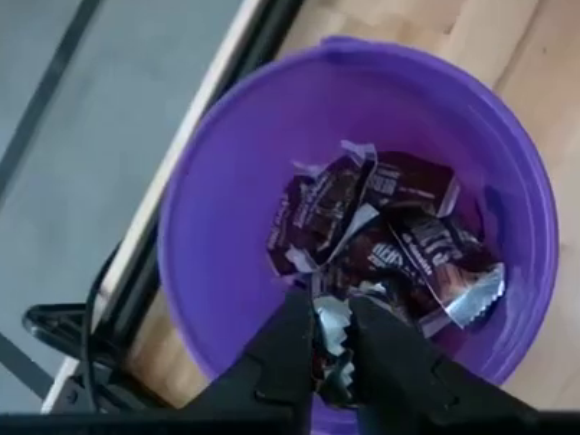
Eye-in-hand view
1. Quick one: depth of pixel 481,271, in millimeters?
189
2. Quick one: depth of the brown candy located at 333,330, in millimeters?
92
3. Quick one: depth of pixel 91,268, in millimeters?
1331
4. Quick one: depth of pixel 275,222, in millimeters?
254
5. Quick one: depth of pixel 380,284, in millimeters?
225
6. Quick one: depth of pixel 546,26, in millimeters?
267
